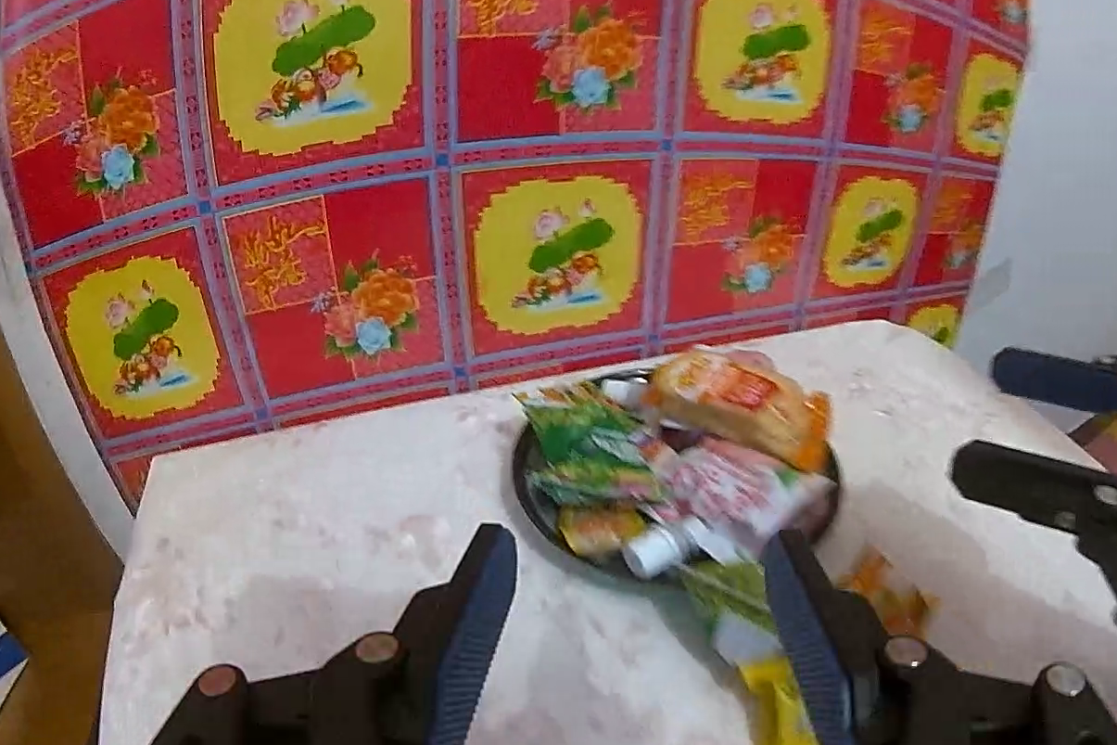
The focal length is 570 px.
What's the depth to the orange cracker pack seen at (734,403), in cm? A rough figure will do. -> 28 cm
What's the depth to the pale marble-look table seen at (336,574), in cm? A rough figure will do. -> 24 cm
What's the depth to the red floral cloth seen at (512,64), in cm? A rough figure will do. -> 29 cm
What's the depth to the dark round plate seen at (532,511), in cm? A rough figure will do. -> 26 cm
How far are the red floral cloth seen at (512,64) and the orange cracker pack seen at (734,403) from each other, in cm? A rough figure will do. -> 23 cm
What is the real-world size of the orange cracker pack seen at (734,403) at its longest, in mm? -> 97 mm
